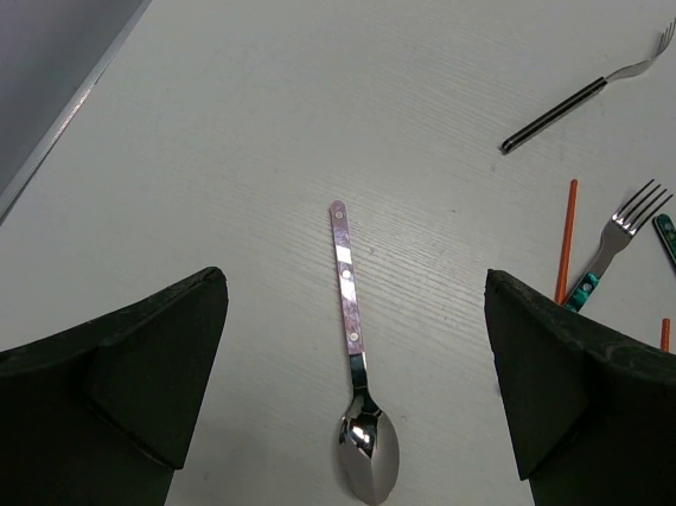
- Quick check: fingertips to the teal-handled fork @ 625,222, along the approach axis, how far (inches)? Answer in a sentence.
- Depth-wise, along the approach, the teal-handled fork @ 625,222 lies in front of the fingers by 6.6in.
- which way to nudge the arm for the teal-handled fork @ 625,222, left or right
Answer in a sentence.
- For alignment with the teal-handled fork @ 625,222, the direction of travel is right.
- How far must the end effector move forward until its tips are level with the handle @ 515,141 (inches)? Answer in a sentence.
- Along the tool axis, the handle @ 515,141 sits beyond the tool tip by 8.6in.
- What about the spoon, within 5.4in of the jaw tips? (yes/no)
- No
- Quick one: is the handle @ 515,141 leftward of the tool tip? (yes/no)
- No
